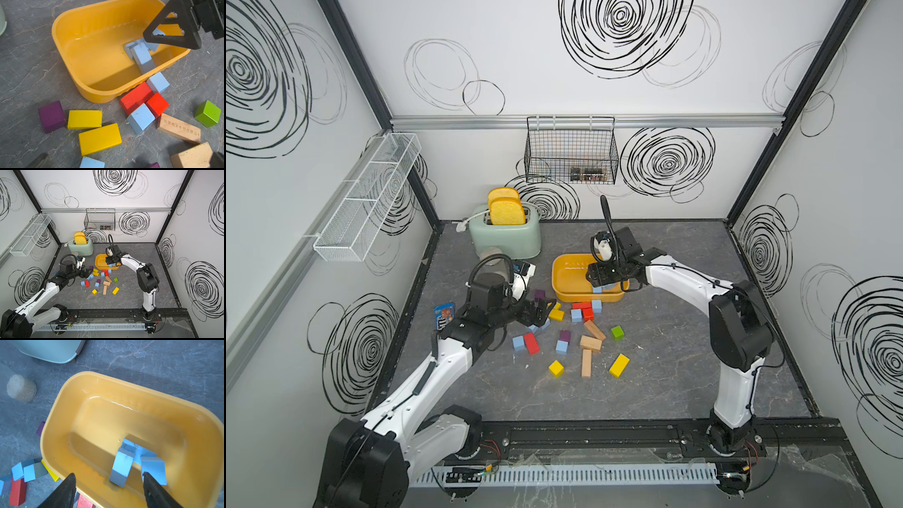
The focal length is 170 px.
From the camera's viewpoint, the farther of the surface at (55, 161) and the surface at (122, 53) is the surface at (122, 53).
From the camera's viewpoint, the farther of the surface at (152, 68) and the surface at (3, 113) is the surface at (152, 68).
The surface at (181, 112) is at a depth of 32.2 centimetres.
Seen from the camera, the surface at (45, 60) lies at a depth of 32.1 centimetres.
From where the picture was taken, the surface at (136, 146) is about 28.5 centimetres away.
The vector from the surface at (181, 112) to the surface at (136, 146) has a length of 10.8 centimetres.
